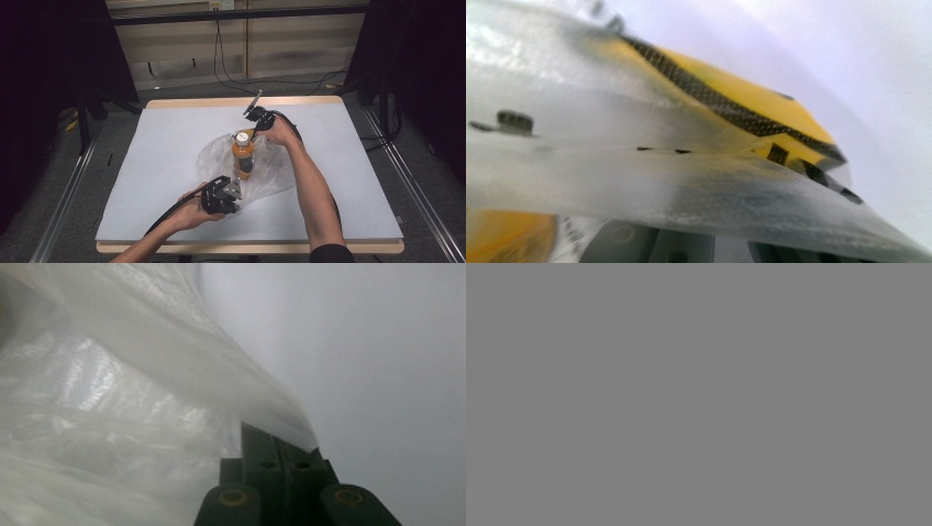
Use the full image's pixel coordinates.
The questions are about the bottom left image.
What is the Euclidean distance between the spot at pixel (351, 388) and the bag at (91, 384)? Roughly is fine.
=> Roughly 11 centimetres in a straight line.
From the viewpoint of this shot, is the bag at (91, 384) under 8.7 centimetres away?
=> No
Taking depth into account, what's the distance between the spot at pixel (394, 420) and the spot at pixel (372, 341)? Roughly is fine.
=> Roughly 4 centimetres in a straight line.
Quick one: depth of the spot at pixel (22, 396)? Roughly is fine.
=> Approximately 15 centimetres.
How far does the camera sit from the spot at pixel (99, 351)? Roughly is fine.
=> Somewhere near 16 centimetres.
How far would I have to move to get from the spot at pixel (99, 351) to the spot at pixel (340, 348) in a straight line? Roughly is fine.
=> They're about 10 centimetres apart.
